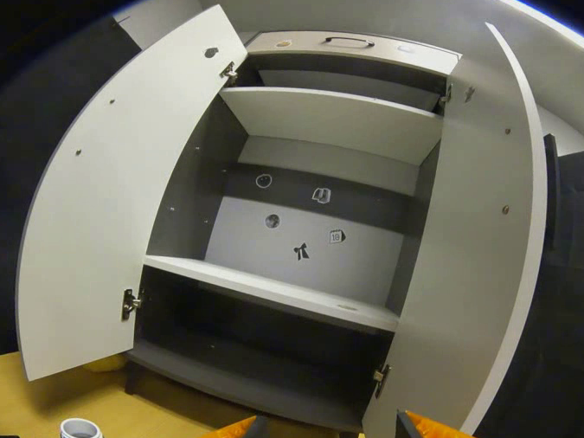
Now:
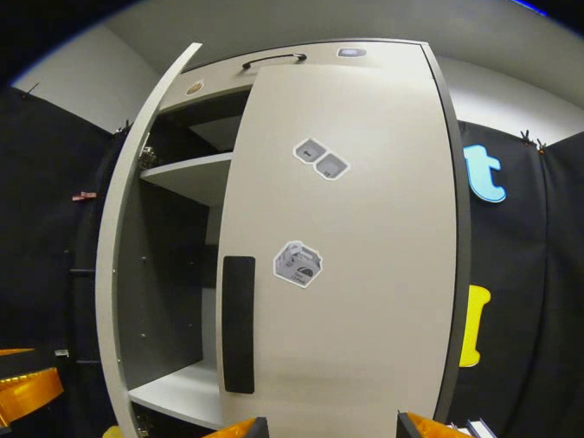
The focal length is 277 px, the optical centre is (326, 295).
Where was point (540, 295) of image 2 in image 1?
hidden
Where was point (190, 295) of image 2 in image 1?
[211, 200]
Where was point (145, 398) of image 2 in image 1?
[156, 260]
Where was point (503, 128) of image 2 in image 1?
hidden
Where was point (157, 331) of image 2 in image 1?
[182, 214]
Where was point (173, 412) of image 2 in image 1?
[183, 270]
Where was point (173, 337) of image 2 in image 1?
[190, 226]
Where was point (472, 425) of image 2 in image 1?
hidden
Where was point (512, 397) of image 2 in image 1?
hidden
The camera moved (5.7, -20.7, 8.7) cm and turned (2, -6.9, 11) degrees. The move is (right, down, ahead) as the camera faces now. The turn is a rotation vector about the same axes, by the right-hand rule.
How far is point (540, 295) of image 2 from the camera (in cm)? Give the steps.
Match in image 1: hidden, so can't triangulate
Depth by eye ≈ 80.3 cm
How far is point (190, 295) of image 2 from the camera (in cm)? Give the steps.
Match in image 1: (211, 200)
Lens distortion: too large to triangulate
Depth by eye ≈ 59.1 cm
